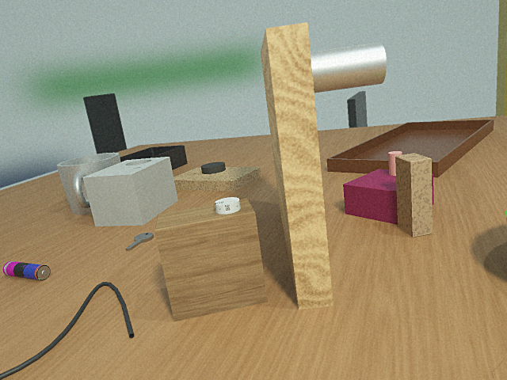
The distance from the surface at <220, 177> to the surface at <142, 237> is 199 mm.
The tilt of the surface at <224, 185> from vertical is 0°.
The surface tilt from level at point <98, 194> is 90°.
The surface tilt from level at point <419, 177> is 90°.
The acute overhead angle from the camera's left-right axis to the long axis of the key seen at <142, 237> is 62°.
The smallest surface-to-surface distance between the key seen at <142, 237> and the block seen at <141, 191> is 39 mm.
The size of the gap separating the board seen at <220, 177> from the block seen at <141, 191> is 50 mm.
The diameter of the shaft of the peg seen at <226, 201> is 17 mm.
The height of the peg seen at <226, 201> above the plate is 6 mm.
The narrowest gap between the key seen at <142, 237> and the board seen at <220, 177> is 166 mm.
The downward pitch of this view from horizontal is 16°.
